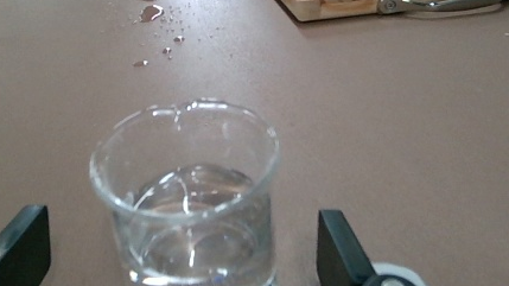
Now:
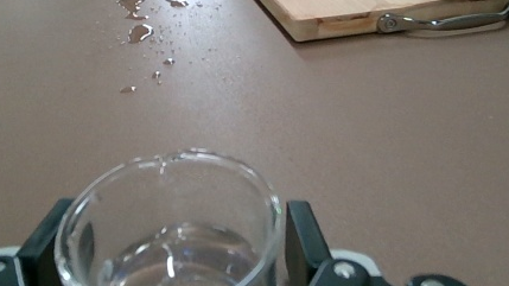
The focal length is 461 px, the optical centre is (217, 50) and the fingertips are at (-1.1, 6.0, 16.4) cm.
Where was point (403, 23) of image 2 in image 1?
[402, 4]
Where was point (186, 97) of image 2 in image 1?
[195, 71]
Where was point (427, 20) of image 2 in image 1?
[426, 2]
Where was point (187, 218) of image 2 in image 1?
[199, 160]
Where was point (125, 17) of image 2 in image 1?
out of view
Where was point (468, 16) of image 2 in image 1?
out of view
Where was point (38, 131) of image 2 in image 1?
[57, 99]
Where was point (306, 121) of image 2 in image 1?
[307, 92]
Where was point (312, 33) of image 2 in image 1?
[315, 14]
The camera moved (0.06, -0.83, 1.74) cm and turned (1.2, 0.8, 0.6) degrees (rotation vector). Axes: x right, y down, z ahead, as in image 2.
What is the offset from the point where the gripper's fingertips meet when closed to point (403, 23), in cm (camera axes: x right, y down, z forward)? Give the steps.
Same point in image 1: (402, 4)
Lens distortion: small, but the point shifts too little to triangulate reliably
Estimated depth ≈ 31.9 cm
Right of the camera = (x − centre x) × depth / focal length = (403 − 217) × 31.9 / 461 = 12.9 cm
Down from the camera = (y − centre y) × depth / focal length = (23 − 50) × 31.9 / 461 = -1.9 cm
Offset = (right, down, depth) − fingertips = (12.9, -1.9, 31.9) − (-1.1, 6.0, 16.4) = (14.0, -7.9, 15.5) cm
Between the fingers? no
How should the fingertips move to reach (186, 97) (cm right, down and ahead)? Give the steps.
Same point in image 1: (195, 71)
Lens distortion: small
With the camera's turn undone = (195, 71) rotated by (-1.2, -0.8, -0.6) degrees = (189, 81)
Disparity in y = 81 − 97 = -16 px
Pixels from centre = 81 − 50 = 31 px
Depth = (focal length × move down − pixels from centre × move ahead) / disparity = (461 × (-0.83) − 31 × 1.74) / (-16) = (-382.63 − 53.94) / (-16) = -436.57 / (-16) = 27.3 cm
Right of the camera = (x − centre x) × depth / focal length = (186 − 217) × 27.3 / 461 = -1.8 cm
Down from the camera = (y − centre y) × depth / focal length = (97 − 50) × 27.3 / 461 = 2.8 cm
Offset = (right, down, depth) − fingertips = (-1.8, 2.8, 27.3) − (-1.1, 6.0, 16.4) = (-0.7, -3.2, 10.9) cm
Between the fingers? no
